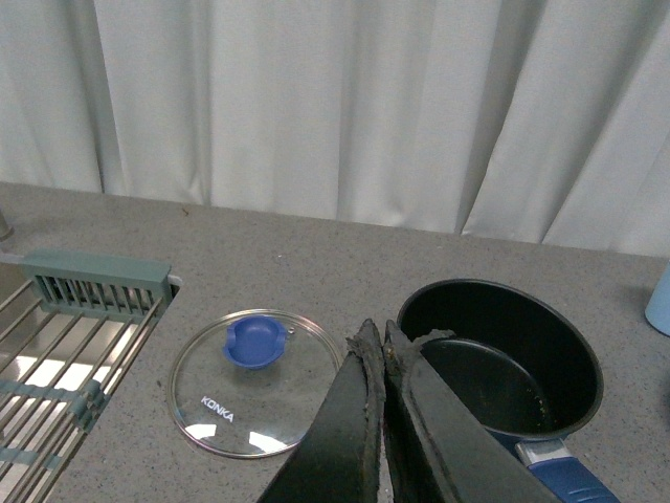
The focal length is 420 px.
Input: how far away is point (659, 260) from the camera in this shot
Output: Relative to the camera, point (659, 260) sits at a depth of 636 millimeters.
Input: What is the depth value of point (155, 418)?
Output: Point (155, 418) lies at roughly 376 millimeters from the camera.
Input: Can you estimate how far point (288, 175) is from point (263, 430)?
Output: The distance from point (263, 430) to point (288, 175) is 382 millimeters.
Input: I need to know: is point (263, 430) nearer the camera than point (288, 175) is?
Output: yep
